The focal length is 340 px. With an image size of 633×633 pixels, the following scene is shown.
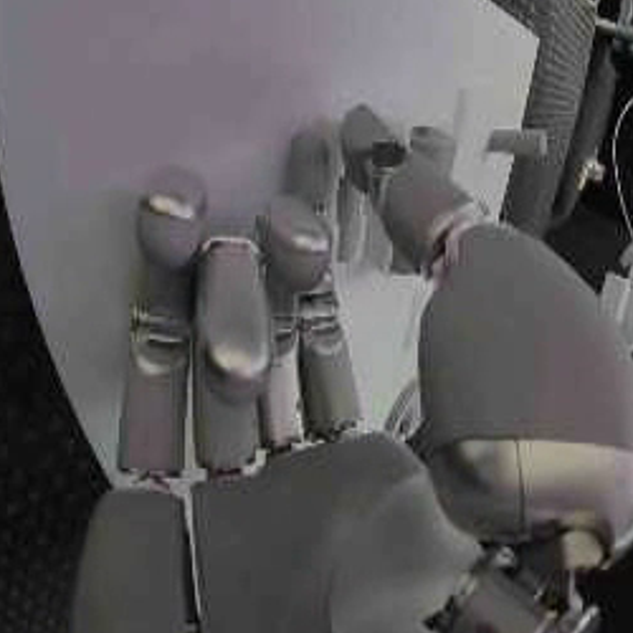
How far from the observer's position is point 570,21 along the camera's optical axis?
0.30 meters

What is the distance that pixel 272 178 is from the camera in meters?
0.12

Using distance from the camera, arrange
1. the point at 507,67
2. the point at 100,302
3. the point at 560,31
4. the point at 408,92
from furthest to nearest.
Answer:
1. the point at 560,31
2. the point at 507,67
3. the point at 408,92
4. the point at 100,302

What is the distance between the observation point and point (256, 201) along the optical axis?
0.407 ft

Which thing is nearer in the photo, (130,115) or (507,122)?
(130,115)

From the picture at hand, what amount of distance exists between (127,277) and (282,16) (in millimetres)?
87

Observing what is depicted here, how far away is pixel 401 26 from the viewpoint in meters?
0.13

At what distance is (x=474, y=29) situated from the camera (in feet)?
0.54

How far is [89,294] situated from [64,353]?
0.77 inches

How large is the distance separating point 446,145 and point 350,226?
0.06m

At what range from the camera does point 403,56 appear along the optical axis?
0.14m

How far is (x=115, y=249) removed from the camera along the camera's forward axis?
9.7cm

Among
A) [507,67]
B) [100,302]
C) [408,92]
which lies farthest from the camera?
[507,67]

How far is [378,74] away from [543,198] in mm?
522

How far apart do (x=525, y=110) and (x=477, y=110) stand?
0.471ft

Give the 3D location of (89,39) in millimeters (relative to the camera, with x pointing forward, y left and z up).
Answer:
(66, 62, 54)

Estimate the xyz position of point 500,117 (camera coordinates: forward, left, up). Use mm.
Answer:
(234, -154, 131)

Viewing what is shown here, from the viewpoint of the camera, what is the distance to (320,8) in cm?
10.2

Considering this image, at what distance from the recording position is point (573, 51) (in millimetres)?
347

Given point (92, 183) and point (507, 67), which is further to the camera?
point (507, 67)

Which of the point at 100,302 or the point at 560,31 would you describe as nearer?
the point at 100,302

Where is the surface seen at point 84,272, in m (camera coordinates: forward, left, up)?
(0.093, 0.072, 0.008)

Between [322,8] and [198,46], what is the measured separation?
1.96 inches
